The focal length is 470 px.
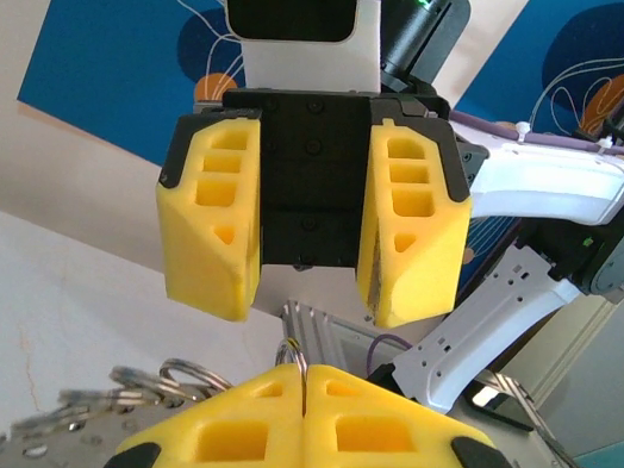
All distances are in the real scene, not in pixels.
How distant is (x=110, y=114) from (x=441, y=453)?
66.6cm

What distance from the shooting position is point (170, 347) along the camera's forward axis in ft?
1.897

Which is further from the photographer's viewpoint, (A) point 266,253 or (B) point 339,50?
(A) point 266,253

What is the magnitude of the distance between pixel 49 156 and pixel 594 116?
826mm

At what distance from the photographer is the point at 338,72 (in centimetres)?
17.0

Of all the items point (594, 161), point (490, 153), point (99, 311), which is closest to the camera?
point (490, 153)

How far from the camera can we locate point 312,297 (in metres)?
0.832

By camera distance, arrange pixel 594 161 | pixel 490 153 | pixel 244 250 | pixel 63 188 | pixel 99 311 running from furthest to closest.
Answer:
pixel 63 188 → pixel 99 311 → pixel 594 161 → pixel 490 153 → pixel 244 250

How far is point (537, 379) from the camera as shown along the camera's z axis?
208.4 centimetres

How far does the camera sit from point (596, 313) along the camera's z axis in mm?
1929

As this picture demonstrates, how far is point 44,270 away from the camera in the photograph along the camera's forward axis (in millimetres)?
563

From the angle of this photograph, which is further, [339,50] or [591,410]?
[591,410]

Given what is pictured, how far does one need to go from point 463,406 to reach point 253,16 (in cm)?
83.7

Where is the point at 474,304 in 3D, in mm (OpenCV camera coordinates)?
(167, 72, 490)

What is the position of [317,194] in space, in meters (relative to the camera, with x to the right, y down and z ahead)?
(0.002, -0.015, 0.177)

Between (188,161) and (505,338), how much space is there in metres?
0.427

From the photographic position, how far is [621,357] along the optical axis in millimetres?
1891

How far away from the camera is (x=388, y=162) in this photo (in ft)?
0.435

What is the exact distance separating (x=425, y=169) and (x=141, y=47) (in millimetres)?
571

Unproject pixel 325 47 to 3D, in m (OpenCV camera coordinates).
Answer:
(0.005, -0.067, 0.164)

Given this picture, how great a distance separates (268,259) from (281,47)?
0.262 feet

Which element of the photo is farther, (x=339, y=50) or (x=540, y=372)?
(x=540, y=372)

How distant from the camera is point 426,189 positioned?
0.410ft
